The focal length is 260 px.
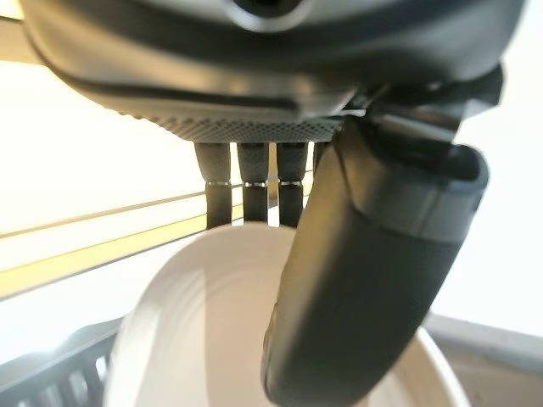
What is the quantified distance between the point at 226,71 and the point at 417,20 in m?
0.030

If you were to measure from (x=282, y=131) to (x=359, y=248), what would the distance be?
0.155ft

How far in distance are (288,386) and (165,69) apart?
8.8 centimetres

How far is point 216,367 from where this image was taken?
0.128 meters

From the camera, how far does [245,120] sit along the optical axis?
2.69 inches

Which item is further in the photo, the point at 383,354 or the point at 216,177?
the point at 216,177

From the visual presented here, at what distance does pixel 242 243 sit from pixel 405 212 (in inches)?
3.48

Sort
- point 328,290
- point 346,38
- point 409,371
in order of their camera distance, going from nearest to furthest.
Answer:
point 346,38 < point 328,290 < point 409,371

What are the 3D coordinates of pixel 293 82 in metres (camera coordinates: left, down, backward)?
(-0.002, -0.024, -0.047)

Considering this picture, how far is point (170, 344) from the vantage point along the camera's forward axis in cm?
12.6

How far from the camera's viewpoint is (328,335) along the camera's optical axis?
67mm

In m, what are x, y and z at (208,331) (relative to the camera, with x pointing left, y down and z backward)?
(0.037, 0.058, -0.130)

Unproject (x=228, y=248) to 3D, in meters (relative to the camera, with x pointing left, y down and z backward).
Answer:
(0.026, 0.017, -0.126)

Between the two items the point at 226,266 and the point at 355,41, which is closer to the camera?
the point at 355,41

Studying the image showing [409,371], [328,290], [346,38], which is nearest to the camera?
[346,38]

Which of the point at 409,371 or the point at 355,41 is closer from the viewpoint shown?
the point at 355,41

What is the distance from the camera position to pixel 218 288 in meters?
0.129

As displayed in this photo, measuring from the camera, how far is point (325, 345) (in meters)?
0.068

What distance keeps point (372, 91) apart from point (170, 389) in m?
0.150

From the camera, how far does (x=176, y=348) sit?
127 millimetres

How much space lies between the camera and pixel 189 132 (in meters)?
0.080

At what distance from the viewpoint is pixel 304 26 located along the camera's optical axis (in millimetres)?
38

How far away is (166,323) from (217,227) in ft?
0.171
